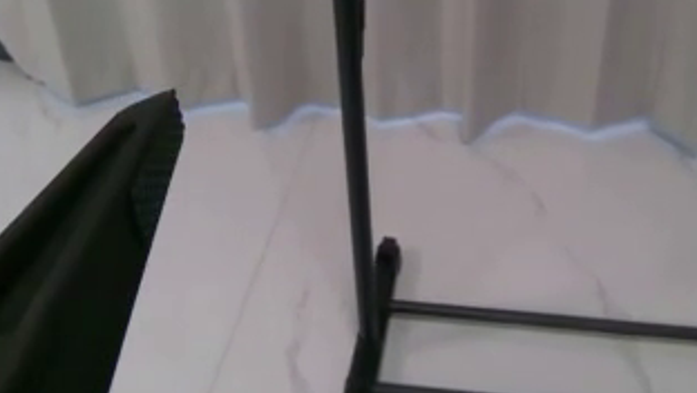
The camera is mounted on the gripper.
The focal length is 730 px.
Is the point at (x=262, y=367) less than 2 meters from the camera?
yes
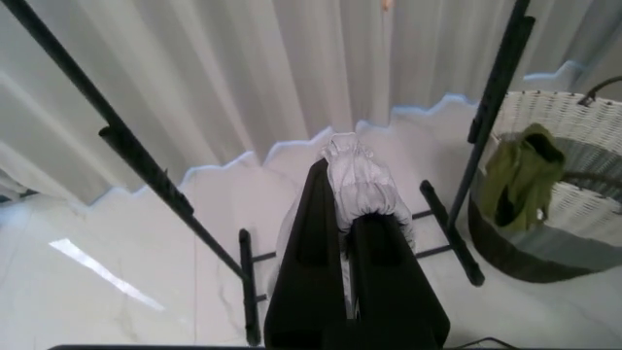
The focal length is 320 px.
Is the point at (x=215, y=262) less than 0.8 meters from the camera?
no
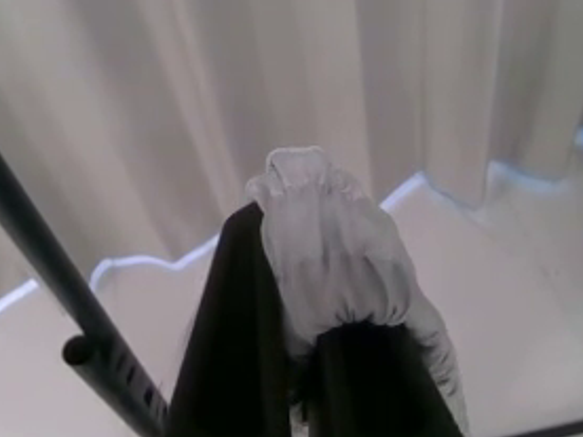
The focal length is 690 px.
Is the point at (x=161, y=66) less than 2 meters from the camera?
yes
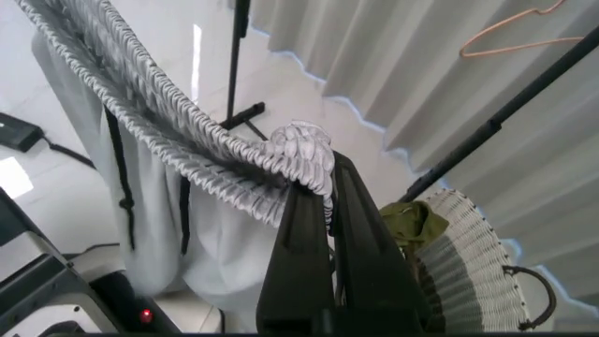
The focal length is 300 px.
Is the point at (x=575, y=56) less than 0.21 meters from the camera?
no
